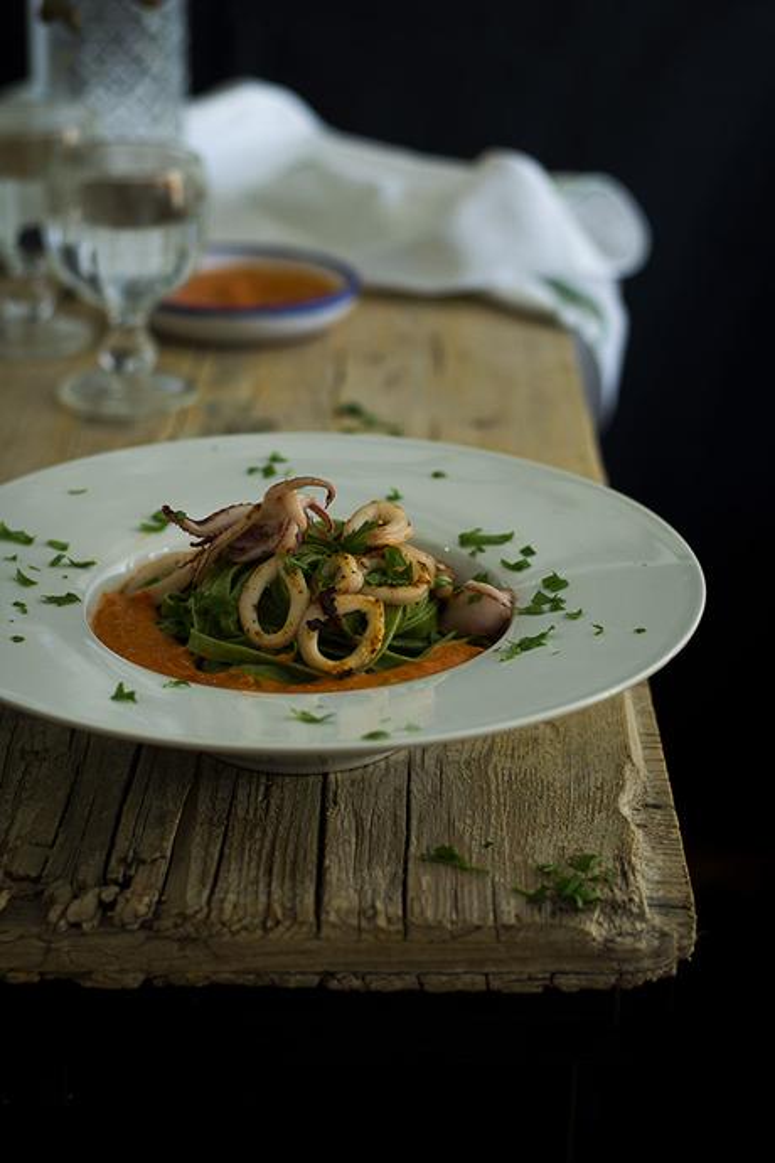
**what is distance between the chopped parsley garnish at pixel (570, 882) and the grilled squid ring at pixel (255, 600)
Give it in cm. Just the number.**
16.3

**i need the depth for the grilled squid ring at pixel (255, 600)
Give it in cm. Just the number.**
96.1

**What is the depth value of the small ceramic bowl at pixel (267, 309)? Give it in cm. Just the number.**
143.6

